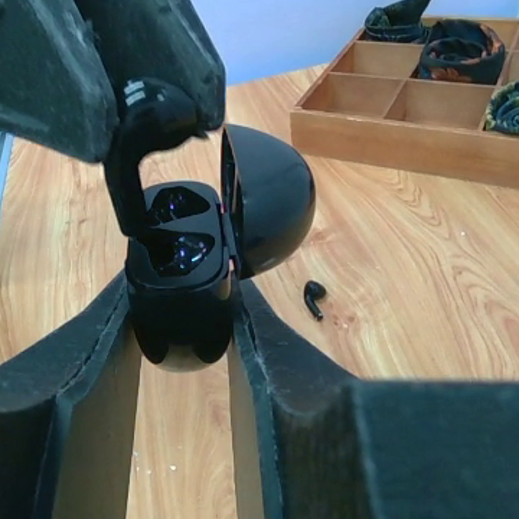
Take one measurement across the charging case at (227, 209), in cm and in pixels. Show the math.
Real size ≈ 5.0 cm
Edge pixels: (137, 340), (277, 139)
Size in the image = √((277 - 137)² + (340 - 139)²) = 245 px
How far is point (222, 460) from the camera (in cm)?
32.9
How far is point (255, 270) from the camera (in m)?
0.102
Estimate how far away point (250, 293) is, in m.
0.126
